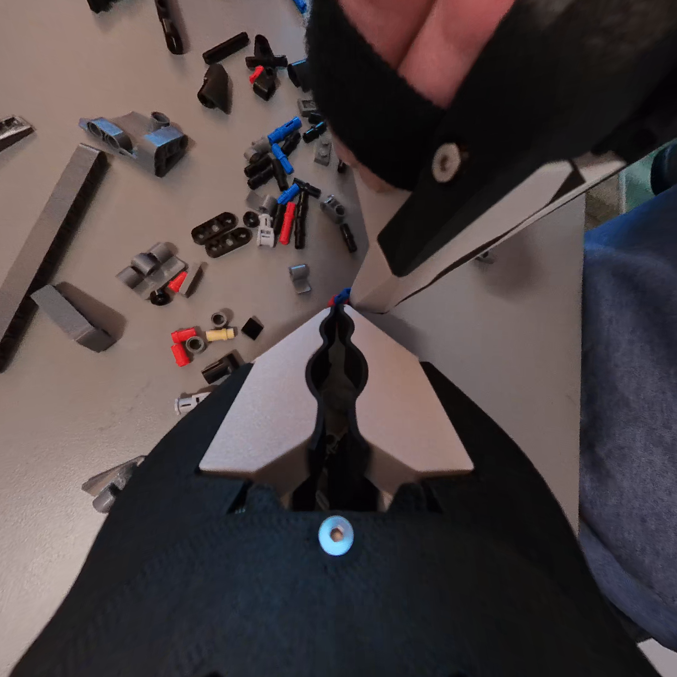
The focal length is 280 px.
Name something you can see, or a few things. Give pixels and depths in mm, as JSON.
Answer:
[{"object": "grey worktop", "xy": [91, 410], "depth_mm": 117}, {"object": "long grey beam", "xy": [47, 234], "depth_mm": 115}]

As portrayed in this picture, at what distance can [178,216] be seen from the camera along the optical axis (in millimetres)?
139

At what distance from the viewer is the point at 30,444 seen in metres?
0.11

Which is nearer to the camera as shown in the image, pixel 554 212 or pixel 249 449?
pixel 249 449

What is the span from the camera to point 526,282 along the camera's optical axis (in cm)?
21.4

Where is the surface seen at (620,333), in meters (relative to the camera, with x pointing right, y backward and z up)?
(0.203, -0.205, 0.004)

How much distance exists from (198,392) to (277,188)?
116mm

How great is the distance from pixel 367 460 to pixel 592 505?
226mm

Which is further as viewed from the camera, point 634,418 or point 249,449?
point 634,418

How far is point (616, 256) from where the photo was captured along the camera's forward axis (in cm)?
22.5

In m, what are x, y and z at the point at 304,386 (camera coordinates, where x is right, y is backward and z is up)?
(-0.010, -0.086, -0.014)

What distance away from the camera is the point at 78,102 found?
0.432 feet

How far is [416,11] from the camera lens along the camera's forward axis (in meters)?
0.05

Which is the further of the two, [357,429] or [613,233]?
[613,233]

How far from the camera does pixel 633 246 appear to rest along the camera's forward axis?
22.6cm

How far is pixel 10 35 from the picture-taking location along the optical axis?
12.6 centimetres

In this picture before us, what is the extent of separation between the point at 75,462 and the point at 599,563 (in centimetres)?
31.4

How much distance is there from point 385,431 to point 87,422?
0.12 meters
